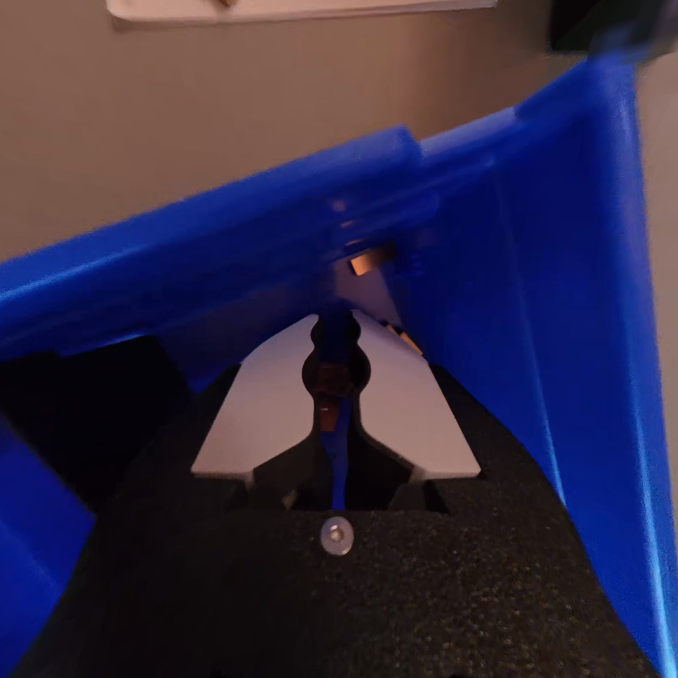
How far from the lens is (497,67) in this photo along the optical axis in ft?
0.456

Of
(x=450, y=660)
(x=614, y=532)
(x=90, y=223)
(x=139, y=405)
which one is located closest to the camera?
(x=450, y=660)

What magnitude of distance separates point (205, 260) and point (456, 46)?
0.167 meters

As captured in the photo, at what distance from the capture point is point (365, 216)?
0.075 meters

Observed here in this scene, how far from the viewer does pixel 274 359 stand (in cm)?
9.6

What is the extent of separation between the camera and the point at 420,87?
0.139 metres

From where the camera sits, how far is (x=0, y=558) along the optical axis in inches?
6.23

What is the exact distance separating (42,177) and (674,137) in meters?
0.321

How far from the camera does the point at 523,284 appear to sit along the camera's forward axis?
7.6cm

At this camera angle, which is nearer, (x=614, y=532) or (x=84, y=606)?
(x=84, y=606)

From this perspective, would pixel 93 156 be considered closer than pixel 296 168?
No

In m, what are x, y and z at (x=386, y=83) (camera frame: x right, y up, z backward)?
(0.023, 0.124, -0.138)

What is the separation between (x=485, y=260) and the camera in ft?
0.283

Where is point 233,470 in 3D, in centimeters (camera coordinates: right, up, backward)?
(-2.4, -2.9, -6.3)

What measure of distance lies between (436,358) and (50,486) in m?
0.228

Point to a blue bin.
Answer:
[513,256]

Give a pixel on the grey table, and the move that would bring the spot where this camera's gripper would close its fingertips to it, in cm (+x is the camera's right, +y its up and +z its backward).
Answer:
[220,110], offset (-5.6, 10.0, 0.7)

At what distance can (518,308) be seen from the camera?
0.081 meters

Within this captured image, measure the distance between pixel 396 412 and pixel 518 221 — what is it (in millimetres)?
57
